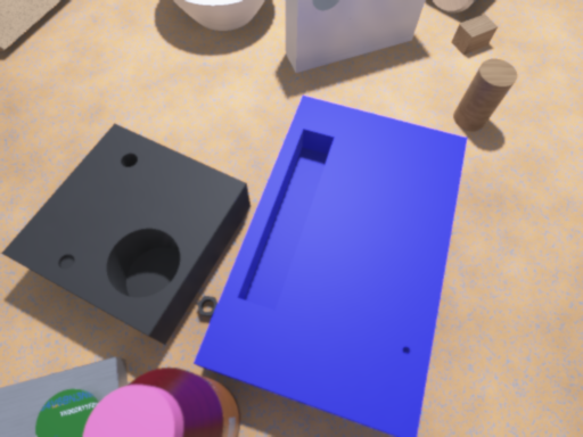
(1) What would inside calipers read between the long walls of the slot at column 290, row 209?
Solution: 25 mm.
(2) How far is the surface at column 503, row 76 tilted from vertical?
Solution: 90 degrees.
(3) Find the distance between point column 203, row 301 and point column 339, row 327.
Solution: 95 mm.
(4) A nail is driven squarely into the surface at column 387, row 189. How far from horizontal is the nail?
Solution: 90 degrees.
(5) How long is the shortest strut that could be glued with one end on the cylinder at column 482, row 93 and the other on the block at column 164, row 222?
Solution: 193 mm.
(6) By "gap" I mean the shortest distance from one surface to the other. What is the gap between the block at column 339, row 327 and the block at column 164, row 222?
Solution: 12 mm.
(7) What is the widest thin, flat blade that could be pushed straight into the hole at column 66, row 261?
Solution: 10 mm.
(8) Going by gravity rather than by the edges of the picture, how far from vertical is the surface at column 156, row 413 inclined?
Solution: 90 degrees.
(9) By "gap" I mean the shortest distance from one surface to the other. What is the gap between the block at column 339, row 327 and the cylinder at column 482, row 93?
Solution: 35 mm.
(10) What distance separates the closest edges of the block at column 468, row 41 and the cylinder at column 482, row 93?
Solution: 62 mm.
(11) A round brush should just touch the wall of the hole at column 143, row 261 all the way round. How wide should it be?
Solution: 46 mm.
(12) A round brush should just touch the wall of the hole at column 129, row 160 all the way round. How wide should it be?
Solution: 12 mm.
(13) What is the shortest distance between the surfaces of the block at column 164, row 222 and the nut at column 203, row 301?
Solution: 6 mm.
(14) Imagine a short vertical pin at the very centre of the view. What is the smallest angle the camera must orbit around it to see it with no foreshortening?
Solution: 65 degrees.
